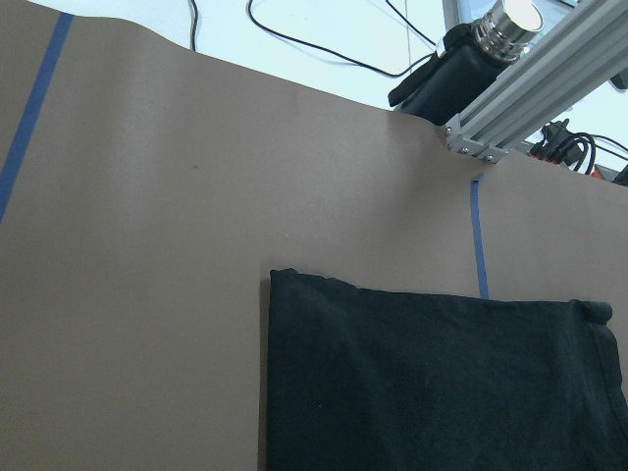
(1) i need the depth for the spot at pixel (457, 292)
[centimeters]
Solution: 42.2 cm
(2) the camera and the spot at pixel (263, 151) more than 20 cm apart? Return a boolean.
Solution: true
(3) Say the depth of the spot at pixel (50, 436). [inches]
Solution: 10.5 in
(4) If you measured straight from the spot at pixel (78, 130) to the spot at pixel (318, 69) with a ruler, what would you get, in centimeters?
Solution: 35.3 cm
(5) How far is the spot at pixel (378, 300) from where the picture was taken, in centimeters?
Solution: 38.0 cm
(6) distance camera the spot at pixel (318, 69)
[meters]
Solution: 0.607 m
